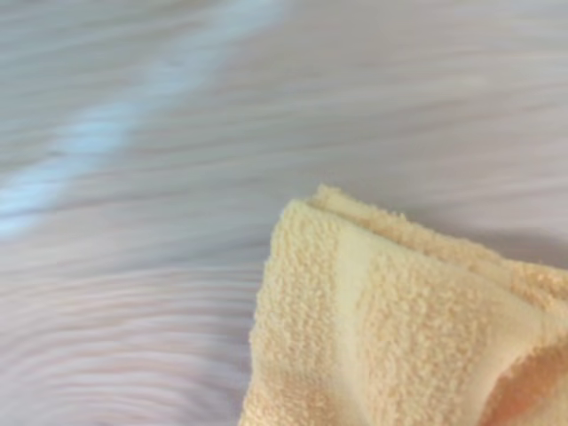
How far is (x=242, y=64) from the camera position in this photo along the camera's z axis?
188 mm

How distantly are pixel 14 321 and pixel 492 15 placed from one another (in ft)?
0.646

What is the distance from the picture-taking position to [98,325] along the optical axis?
189 millimetres

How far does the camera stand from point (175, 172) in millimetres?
188

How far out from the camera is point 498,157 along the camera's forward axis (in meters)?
0.177

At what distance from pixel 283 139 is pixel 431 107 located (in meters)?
0.051

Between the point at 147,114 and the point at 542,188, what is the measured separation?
0.137 metres

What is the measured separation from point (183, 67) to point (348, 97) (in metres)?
0.060

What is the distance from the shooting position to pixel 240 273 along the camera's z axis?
0.603 feet

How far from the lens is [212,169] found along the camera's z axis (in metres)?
0.187

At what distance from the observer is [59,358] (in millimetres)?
190

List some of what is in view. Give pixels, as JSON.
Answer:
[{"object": "cloth", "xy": [390, 328]}]

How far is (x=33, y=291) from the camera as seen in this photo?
192 millimetres

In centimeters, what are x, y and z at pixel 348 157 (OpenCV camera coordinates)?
(1.9, -2.0, 18.2)

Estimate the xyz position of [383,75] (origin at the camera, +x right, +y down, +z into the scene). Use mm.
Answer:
(32, -48, 182)
